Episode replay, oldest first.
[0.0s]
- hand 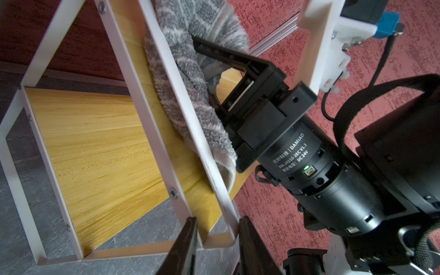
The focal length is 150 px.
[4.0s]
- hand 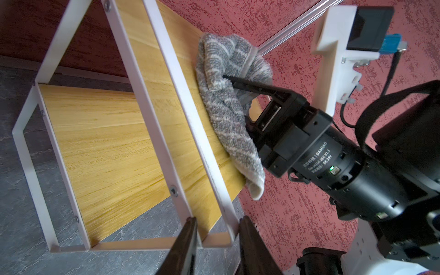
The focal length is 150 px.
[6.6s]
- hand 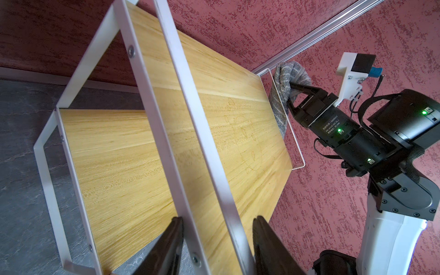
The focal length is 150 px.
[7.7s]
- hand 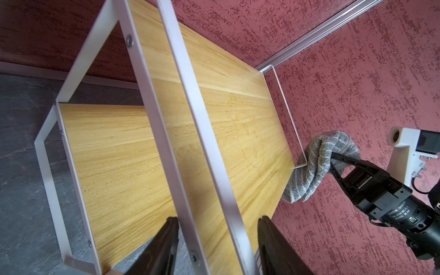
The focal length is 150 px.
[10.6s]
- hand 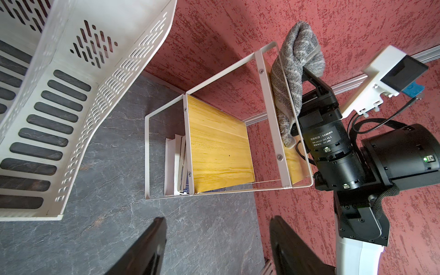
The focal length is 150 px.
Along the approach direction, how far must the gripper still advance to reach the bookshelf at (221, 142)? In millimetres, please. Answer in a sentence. The approach depth from the fingertips to the bookshelf at (221, 142) is about 294 millimeters.
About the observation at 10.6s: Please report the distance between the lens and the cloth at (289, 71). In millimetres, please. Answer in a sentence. Seen from the camera, the cloth at (289, 71) lies at a depth of 219 millimeters.
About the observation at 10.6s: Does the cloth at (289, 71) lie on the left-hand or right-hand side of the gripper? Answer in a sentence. Aligning the TCP with the cloth at (289, 71) requires a shift to the right.
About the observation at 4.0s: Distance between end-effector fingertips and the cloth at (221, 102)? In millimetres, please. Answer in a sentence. The gap from the gripper tips to the cloth at (221, 102) is around 98 millimeters.
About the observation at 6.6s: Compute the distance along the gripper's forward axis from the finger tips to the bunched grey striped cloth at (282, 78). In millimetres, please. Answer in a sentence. Projected onto the approach axis, the distance from the fingertips to the bunched grey striped cloth at (282, 78) comes to 271 millimeters.
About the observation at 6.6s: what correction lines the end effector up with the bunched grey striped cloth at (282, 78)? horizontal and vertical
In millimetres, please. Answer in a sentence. Lining the jaws up with the bunched grey striped cloth at (282, 78) requires a translation of 134 millimeters to the right and 44 millimeters up.
